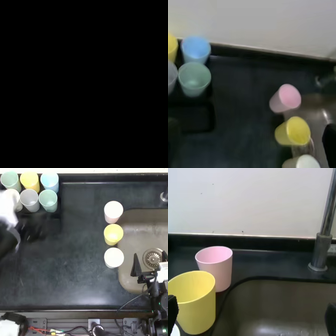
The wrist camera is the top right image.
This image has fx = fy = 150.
### Do you know how far the fingertips are from the partly filled cup rack at (191, 119)? I need it in centimeters.
~35 cm

